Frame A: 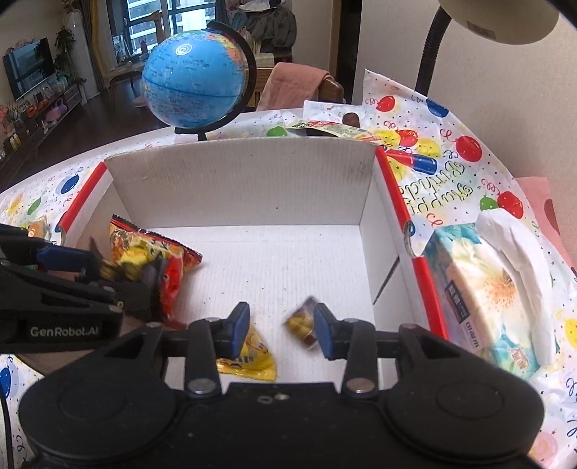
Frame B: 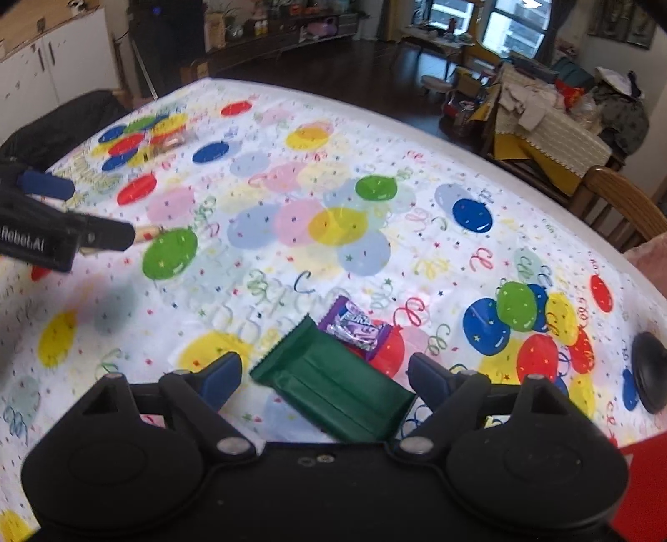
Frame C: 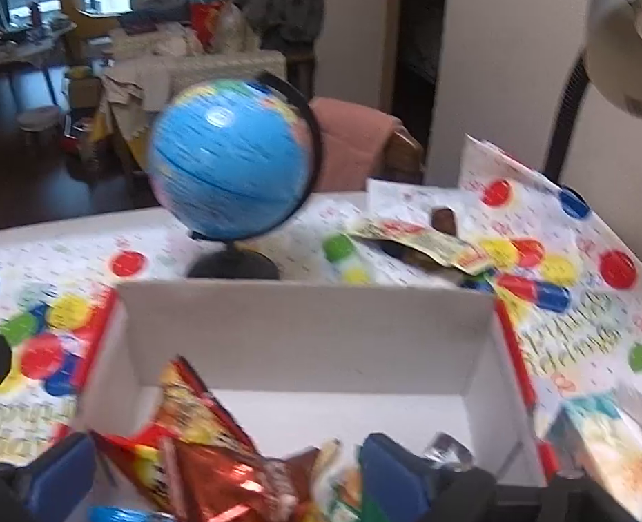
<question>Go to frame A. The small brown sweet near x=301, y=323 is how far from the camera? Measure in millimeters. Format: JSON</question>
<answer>{"result_mm": 229}</answer>
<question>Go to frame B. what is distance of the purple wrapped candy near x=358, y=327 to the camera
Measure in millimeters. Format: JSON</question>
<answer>{"result_mm": 190}</answer>
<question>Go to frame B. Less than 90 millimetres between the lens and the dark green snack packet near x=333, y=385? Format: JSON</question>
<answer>{"result": false}</answer>
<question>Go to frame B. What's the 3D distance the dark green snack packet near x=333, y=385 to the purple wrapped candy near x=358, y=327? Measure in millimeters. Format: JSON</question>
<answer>{"result_mm": 40}</answer>
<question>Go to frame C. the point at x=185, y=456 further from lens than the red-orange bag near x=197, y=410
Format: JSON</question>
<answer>{"result": false}</answer>
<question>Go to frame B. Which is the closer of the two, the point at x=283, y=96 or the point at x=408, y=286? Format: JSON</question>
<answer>{"result": "point at x=408, y=286"}</answer>
